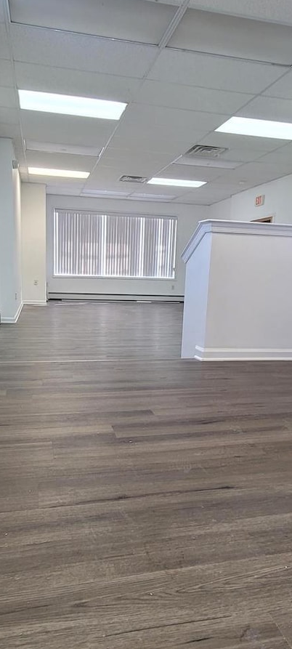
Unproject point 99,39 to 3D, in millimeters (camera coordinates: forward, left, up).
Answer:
(3426, 363, 2183)

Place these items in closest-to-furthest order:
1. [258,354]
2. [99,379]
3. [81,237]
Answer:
[99,379] → [258,354] → [81,237]

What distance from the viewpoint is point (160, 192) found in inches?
389

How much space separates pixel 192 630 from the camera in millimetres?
854

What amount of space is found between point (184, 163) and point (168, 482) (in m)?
6.69

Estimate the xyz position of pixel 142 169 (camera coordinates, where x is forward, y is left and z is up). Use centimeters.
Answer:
(767, 6, 269)

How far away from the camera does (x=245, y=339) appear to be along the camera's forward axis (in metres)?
3.57

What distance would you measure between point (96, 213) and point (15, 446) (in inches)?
396

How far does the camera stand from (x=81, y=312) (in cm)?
857

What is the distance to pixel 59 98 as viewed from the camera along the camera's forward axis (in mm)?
4690

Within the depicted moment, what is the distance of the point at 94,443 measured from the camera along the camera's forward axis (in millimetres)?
1774

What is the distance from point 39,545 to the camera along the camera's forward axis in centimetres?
110

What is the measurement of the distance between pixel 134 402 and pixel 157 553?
4.21ft

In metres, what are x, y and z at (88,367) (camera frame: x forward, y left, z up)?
(3.17, 0.43, -0.33)

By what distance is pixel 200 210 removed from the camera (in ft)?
38.3

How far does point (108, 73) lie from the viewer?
399 cm

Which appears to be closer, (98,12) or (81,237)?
(98,12)

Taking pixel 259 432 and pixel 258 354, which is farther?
pixel 258 354

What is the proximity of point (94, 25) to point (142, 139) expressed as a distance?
2.79m

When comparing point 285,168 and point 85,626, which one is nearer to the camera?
point 85,626

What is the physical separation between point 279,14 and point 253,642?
11.9 ft

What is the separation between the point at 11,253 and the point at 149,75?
11.3 feet

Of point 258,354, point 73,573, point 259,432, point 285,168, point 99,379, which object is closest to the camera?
point 73,573
